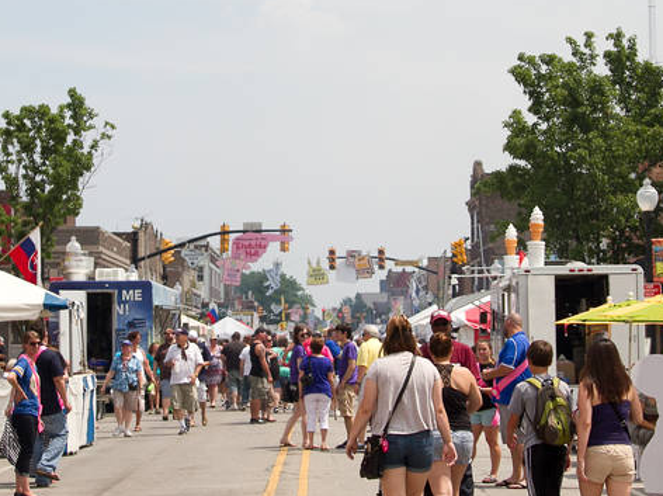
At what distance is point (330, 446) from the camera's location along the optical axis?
22.1 metres

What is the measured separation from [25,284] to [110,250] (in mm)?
52326

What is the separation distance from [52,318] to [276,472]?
62.5 feet

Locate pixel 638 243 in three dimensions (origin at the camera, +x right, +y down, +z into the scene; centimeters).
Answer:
(997, -14, 4342)

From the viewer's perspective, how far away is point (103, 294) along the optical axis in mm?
32875

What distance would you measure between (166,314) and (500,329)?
13725 mm

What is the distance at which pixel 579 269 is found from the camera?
2496 cm

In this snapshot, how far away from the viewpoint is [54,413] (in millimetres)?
16111

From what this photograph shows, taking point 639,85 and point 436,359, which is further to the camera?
point 639,85

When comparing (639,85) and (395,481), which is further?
(639,85)

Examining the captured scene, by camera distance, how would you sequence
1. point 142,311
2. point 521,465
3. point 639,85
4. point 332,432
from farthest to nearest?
point 639,85 > point 142,311 > point 332,432 > point 521,465

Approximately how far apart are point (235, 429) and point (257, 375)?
4.42 feet

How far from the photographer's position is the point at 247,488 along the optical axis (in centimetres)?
1560

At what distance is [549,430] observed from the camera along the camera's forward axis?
985 cm

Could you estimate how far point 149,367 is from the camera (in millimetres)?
29843

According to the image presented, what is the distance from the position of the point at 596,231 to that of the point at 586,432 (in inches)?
1282

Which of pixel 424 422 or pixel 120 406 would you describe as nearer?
pixel 424 422

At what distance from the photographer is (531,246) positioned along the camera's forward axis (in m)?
29.4

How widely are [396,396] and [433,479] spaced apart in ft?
2.69

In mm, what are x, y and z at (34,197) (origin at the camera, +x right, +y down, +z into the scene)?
(-10120, -1720, 44420)

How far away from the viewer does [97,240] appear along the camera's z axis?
6977 centimetres

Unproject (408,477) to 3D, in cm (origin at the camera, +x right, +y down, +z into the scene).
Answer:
(56, 167, 970)

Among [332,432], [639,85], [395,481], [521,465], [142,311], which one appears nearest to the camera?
[395,481]
